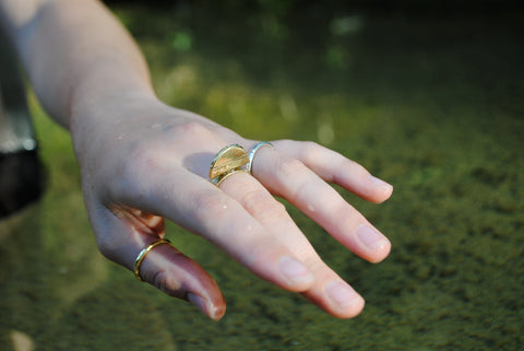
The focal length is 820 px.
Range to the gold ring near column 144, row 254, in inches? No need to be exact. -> 15
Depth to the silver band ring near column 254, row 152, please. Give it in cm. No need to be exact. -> 38
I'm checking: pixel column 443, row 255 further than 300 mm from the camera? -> yes
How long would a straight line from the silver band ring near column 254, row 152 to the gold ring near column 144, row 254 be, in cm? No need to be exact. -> 7
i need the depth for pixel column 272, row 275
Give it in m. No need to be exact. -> 0.32
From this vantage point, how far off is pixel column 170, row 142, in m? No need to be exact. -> 0.38
